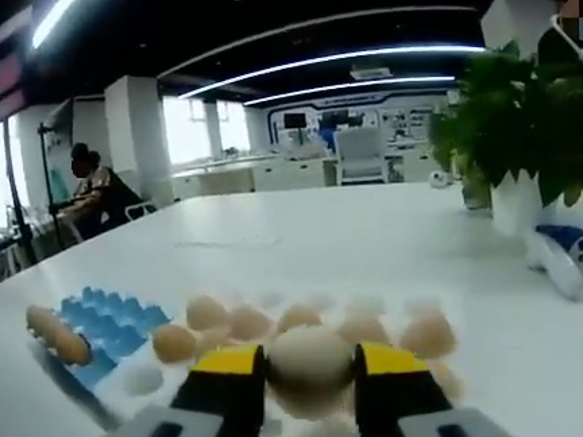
Would you say the spot at 521,82 is behind the spot at 414,333, depth-wise, from the camera's view? Answer yes or no. -> yes
What's the camera's distance to the spot at 166,209 (metres)? -> 1.145 metres
For this image, is the camera closer to the spot at 182,188 or not, when compared with the spot at 404,212? Answer yes or no. -> no
What's the camera's distance to the spot at 336,428 (metres)? -> 0.134 metres
Please verify whether the lens is less than 9 metres from the spot at 406,84. Answer yes or no. -> yes
For the log: distance between the spot at 182,188 and the spot at 521,82 (metres)? -> 3.653 metres
